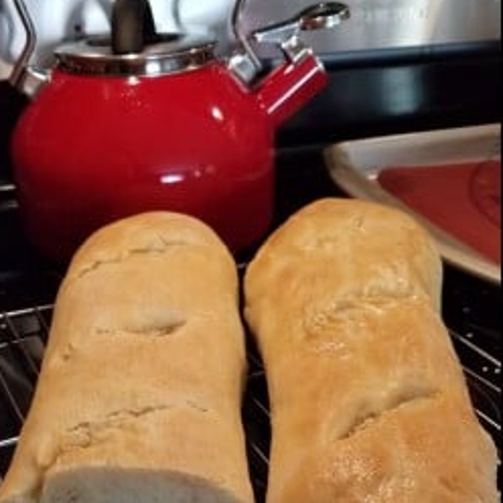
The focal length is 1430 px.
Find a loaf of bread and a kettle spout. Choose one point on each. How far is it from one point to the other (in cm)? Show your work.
Loaf of bread: at (134, 412), depth ≈ 76.9 cm
Kettle spout: at (297, 61), depth ≈ 102.8 cm
Gap across the image ≈ 27.1 cm
Depth gap = 102.8 - 76.9 = 25.9 cm
Total distance = √(gap across the image² + depth gap²) = √(27.1² + 25.9²) = 37.5 cm
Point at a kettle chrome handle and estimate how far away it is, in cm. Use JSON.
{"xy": [301, 27], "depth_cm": 100.7}
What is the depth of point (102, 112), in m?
0.97
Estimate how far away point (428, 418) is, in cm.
77.9
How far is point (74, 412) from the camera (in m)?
0.77
